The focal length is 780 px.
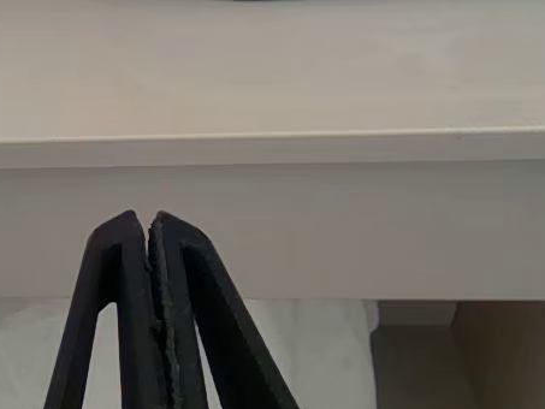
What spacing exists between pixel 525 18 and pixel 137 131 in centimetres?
20.0

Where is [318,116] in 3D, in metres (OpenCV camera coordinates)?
(0.017, -0.036, 0.340)

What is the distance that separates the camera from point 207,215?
0.35 m

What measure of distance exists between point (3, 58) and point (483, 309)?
607 mm

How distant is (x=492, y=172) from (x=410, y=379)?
1.752 ft

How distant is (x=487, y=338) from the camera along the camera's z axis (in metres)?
0.83

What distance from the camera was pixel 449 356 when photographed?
34.35 inches

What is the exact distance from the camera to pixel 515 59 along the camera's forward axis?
1.263ft

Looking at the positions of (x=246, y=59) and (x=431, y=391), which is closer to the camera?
(x=246, y=59)

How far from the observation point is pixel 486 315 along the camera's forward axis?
0.83m

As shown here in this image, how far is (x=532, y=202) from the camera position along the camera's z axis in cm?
36.8

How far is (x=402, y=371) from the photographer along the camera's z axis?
0.86 meters

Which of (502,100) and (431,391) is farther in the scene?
(431,391)

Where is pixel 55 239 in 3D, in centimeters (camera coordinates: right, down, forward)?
(-10.0, 1.6, 35.3)

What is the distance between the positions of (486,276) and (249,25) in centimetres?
16.4

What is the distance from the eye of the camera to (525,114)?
0.35 metres

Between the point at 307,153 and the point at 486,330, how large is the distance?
548 mm

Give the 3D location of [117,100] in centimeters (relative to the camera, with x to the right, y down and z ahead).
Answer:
(-6.8, -4.6, 34.3)

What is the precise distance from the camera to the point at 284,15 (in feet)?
1.35

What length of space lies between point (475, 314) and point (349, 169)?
554 mm
